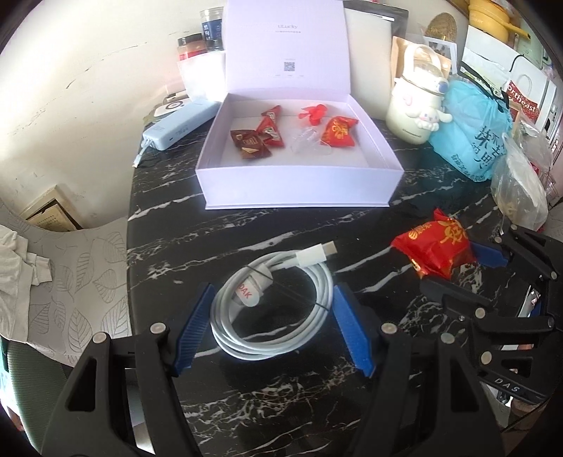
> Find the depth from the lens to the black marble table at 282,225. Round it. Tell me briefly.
Maybe 23 centimetres.
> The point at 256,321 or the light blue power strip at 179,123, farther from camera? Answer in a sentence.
That's the light blue power strip at 179,123.
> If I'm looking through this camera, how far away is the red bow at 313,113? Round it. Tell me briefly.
Close to 33 centimetres.
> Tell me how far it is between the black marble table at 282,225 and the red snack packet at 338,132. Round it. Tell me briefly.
Straight line: 18 centimetres.
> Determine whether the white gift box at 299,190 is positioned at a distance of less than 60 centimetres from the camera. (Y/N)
Y
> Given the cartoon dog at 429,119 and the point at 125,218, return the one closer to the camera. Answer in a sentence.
The nearer one is the cartoon dog at 429,119.
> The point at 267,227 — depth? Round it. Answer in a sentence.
The point at 267,227 sits about 23 centimetres away.
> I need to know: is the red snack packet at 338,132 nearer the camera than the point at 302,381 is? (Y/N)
N
